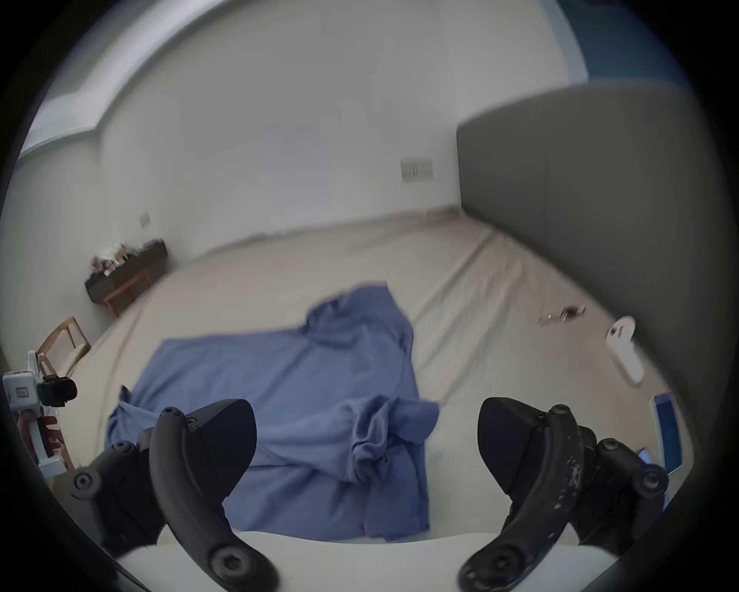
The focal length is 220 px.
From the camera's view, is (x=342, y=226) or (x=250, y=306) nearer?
(x=250, y=306)

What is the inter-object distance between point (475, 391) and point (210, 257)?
61.89 inches

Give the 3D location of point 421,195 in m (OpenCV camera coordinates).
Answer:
(0.299, -0.585, 1.160)

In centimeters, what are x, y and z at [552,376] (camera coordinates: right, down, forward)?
(27.6, 12.1, 23.9)

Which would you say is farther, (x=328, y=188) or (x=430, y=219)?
(x=328, y=188)

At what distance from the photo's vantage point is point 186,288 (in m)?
0.789

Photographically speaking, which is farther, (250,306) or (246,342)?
(250,306)

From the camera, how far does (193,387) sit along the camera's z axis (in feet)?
1.002

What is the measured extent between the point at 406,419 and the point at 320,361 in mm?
191

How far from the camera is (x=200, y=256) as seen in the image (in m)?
1.298

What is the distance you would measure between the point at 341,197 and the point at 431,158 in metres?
0.566

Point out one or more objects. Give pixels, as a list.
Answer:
- phone (668,429)
- crumpled sleeve (380,436)

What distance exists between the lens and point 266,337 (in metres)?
0.419

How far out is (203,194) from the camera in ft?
3.608

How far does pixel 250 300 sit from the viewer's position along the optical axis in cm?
57.6

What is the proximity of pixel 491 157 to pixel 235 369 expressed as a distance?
3.443 ft

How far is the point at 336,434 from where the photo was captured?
21.6cm

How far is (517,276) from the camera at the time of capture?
47.7cm
